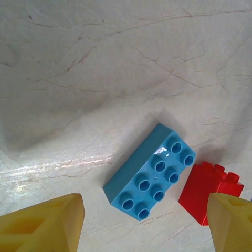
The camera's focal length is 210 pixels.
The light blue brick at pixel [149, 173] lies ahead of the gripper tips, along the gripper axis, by 4.2 centimeters.
